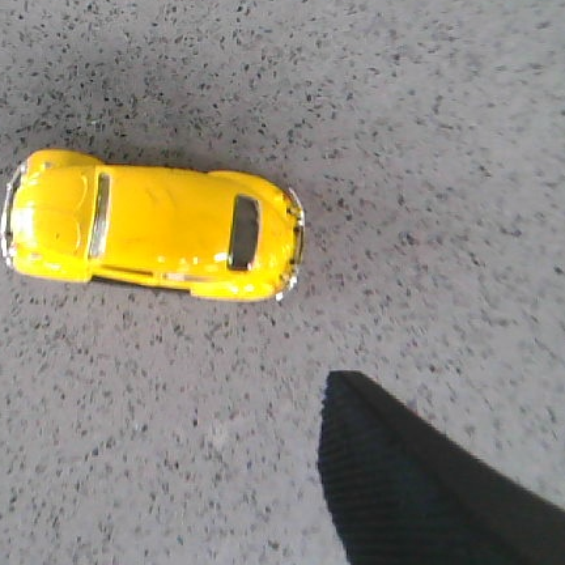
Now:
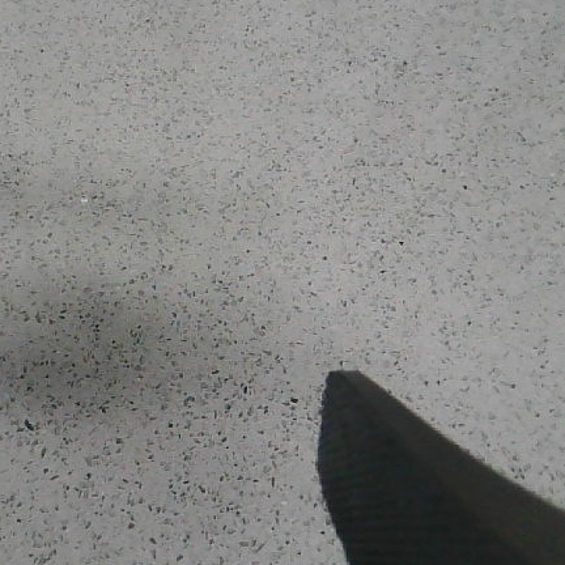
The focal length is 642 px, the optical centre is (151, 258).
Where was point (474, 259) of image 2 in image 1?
[557, 388]
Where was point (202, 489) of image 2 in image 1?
out of view
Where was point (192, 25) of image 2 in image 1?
[157, 9]
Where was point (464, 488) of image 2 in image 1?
on the gripper
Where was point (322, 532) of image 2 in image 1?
out of view
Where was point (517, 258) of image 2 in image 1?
out of view
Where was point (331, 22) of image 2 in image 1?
out of view
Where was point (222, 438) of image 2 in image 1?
out of view
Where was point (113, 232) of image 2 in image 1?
[66, 377]
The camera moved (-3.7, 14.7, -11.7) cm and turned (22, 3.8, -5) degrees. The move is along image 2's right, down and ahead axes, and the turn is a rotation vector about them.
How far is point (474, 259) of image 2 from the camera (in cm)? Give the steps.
Match in image 1: (557, 388)
Lens distortion: small
Without the rotation = (557, 388) rotated by (-22, -3.8, 5) degrees = (540, 710)
Shift in y = 710 - 259 = 451 px
Pixels from centre = 710 - 258 = 452 px
Depth = (focal length * move down - pixels from centre * move ahead) / shift = (642 * 14.7 - 452 * (-11.7)) / 451 = (9437.4 - (-5288.4)) / 451 = 14725.8 / 451 = 32.7 cm
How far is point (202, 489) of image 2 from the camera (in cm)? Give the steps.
Match in image 1: out of view, so can't triangulate
Estimated depth ≈ 27.5 cm
